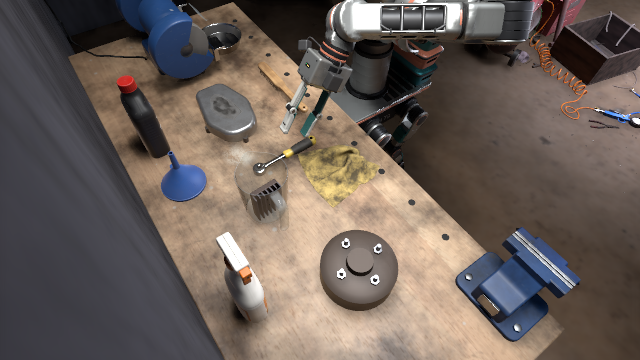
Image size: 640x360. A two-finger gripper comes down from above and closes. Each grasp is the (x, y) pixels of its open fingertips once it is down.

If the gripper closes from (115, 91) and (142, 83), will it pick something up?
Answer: Yes

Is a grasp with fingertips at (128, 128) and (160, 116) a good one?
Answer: No

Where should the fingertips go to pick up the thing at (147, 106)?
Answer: [[115, 94], [144, 86]]

